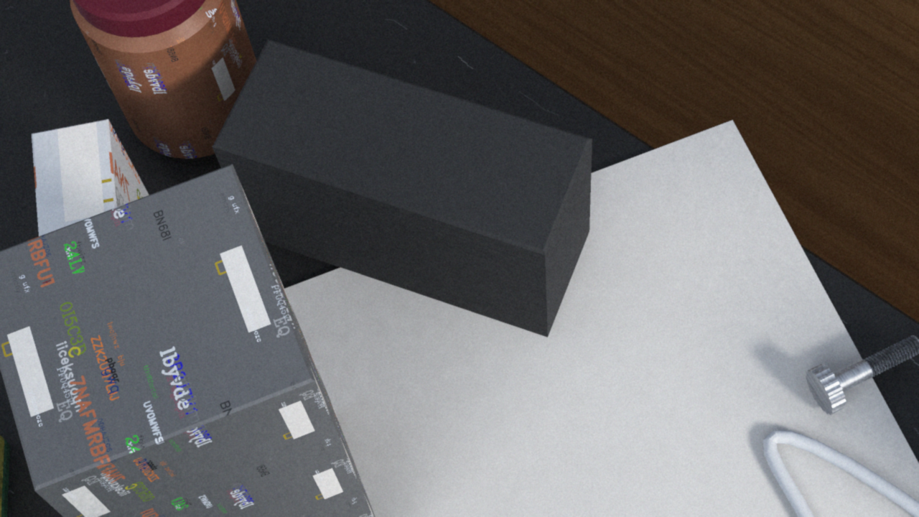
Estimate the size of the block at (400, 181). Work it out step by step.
Physical size ≈ 15.2 cm
Opposite edges: (225, 123), (584, 243)
Size in the image = sqrt((584 - 225)^2 + (243 - 123)^2) = 379 px
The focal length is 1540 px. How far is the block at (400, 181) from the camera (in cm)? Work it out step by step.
Distance from the camera = focal length * physical size / size in the image = 1540 * 15.2 / 379 = 61.8 cm
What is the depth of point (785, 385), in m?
0.61
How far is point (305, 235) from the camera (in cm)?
62.8
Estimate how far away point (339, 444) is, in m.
0.45
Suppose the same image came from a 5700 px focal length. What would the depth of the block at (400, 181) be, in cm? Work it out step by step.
Distance from the camera = focal length * physical size / size in the image = 5700 * 15.2 / 379 = 228.6 cm
